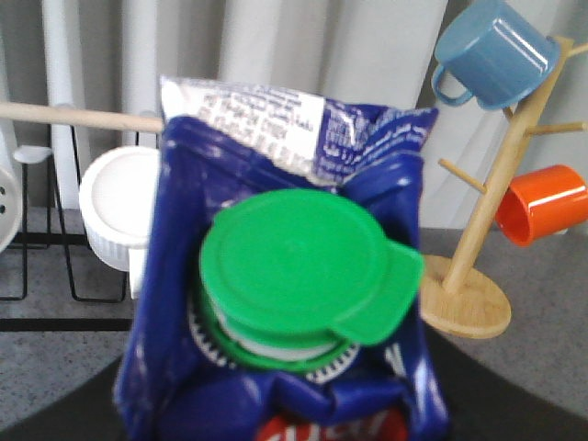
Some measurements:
Operator: Tell me how far into the scene the spot at [249, 158] sits, measured from the camera.
Robot: Somewhere near 8.2 centimetres.
Operator: how about the spot at [414, 296], is it farther than 3.5 centimetres from the camera
(Y/N)
Robot: Y
Operator: Which would the camera see as farther away: the spot at [185, 287] or the spot at [35, 250]?
Robot: The spot at [35, 250], by depth.
Operator: Would you say the spot at [48, 66] or the spot at [5, 181] is farther from the camera?
Robot: The more distant is the spot at [48, 66].
Operator: Does the spot at [201, 130] fall at a range of less than 3 centimetres from the camera? (Y/N)
Robot: N
